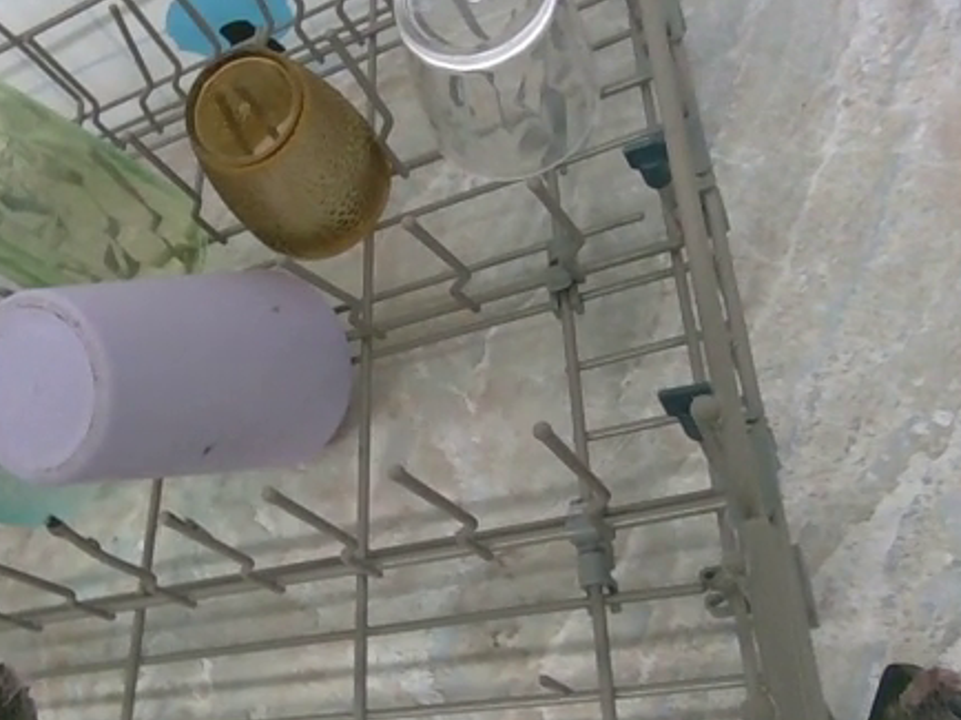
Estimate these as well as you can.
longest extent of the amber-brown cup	95mm
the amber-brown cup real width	63mm
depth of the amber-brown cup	327mm
